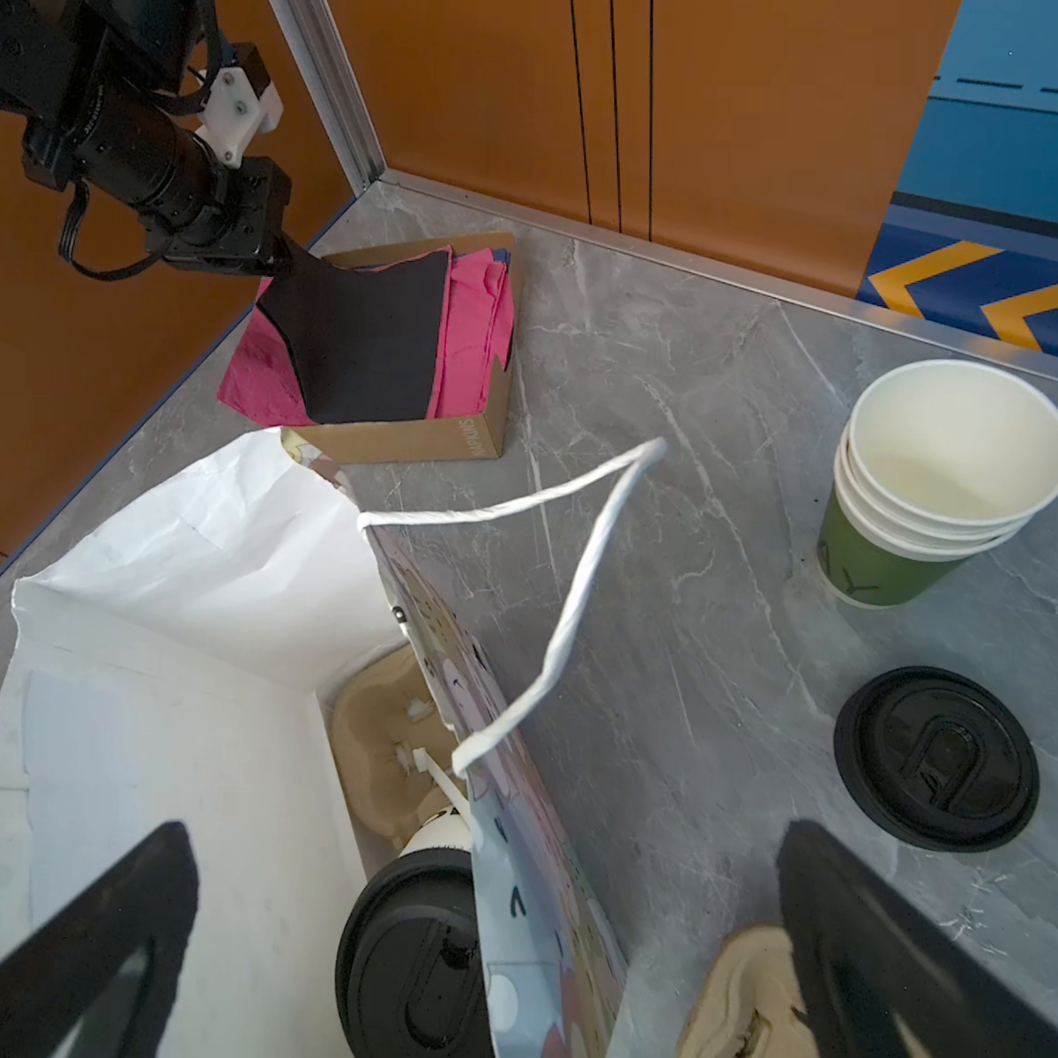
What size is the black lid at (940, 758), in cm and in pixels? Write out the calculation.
Actual span ≈ 8.9 cm
Edges: (877, 822), (998, 701)
Span in the image = √((998 - 877)² + (822 - 701)²) = 171 px
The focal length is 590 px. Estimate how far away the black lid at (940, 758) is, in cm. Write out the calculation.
Depth = focal length × actual span / span in the image = 590 × 8.9 / 171 = 30.7 cm
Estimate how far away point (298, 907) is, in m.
0.281
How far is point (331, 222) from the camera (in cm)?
79.9
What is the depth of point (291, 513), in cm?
25.2
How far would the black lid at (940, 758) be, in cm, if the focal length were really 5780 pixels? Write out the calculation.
Depth = focal length × actual span / span in the image = 5780 × 8.9 / 171 = 300.8 cm
